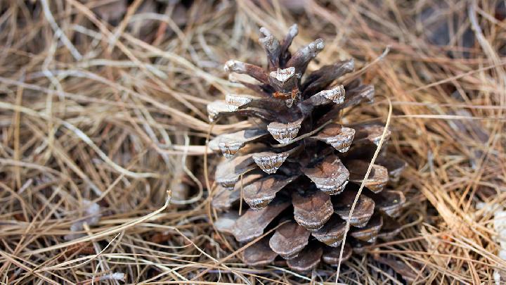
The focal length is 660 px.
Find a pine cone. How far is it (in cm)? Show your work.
Pixel: (302, 162)
Opposite edges: (266, 29), (325, 261)
Size in pixels = sqrt((325 - 266)^2 + (261 - 29)^2) = 239 px
Actual size ≈ 9.2 cm
Depth = focal length * actual size / size in pixels = 660 * 9.2 / 239 = 25.4 cm
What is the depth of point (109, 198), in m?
0.296
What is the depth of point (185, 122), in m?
0.307
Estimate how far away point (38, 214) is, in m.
0.280
